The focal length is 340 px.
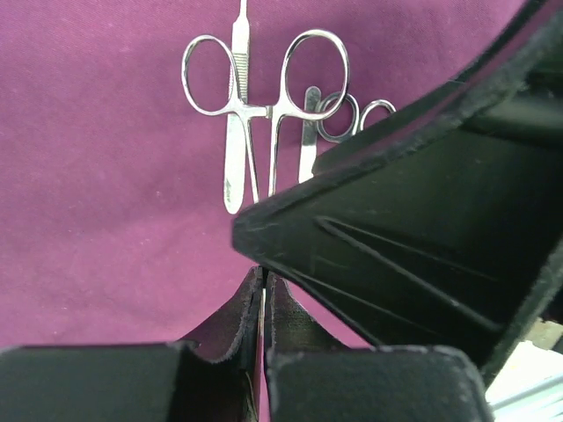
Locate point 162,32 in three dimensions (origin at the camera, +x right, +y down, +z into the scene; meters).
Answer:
(-0.059, -0.085, 0.160)

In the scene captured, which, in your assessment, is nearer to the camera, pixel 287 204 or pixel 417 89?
pixel 287 204

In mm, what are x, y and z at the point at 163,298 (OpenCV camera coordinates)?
(-78, 53, 214)

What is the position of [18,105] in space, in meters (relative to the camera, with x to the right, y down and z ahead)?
(-0.123, -0.050, 0.156)

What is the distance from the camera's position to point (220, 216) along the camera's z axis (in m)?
0.20

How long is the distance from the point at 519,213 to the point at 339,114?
145 mm

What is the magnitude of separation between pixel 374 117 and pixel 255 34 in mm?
82

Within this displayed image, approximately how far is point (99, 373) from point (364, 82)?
197 mm

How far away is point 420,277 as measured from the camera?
8.2 cm

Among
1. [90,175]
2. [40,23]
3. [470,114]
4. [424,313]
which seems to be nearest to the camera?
[470,114]

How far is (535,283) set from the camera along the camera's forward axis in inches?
2.40

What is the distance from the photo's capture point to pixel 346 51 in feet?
0.61

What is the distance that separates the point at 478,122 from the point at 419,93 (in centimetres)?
16.0

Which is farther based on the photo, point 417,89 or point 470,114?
point 417,89

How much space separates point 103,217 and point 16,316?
79mm

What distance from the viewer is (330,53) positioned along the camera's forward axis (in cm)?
18.4

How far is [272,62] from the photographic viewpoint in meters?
0.18

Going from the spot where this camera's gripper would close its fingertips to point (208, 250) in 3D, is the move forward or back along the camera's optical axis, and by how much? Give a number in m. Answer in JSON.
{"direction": "forward", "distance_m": 0.062}

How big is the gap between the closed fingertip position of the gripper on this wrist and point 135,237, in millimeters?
92

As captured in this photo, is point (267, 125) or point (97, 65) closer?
point (97, 65)

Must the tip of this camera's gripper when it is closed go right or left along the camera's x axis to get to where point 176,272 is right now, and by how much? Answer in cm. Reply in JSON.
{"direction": "left", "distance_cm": 6.0}

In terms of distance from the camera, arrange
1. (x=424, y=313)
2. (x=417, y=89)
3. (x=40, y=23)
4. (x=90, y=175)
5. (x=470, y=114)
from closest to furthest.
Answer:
(x=470, y=114) → (x=424, y=313) → (x=40, y=23) → (x=90, y=175) → (x=417, y=89)

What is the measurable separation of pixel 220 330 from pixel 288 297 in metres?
0.03

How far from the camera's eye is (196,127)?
0.593 feet

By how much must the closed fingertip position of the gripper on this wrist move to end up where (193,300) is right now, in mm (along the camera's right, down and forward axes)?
(-53, 31, 73)

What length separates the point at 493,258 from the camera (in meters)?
0.07

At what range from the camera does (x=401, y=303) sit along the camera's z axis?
0.09 meters
